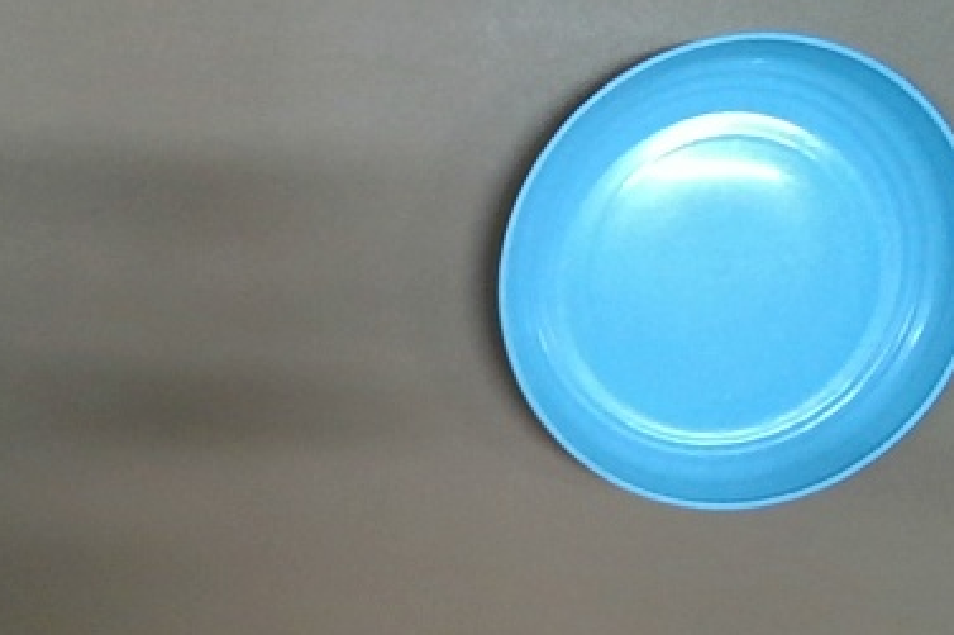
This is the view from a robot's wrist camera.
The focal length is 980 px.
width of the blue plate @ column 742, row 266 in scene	20 cm
